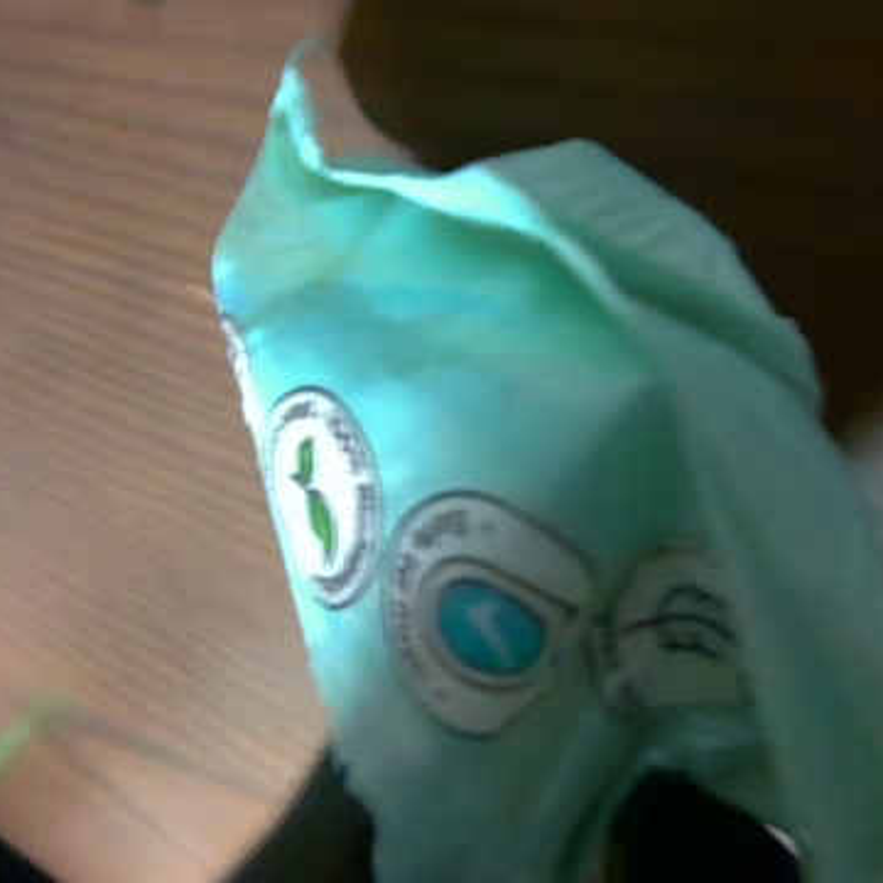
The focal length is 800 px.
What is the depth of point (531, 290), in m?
0.063
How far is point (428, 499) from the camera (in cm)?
6.0
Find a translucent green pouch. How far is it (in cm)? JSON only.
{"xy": [602, 611], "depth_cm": 6.0}
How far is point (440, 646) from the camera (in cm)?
6.0
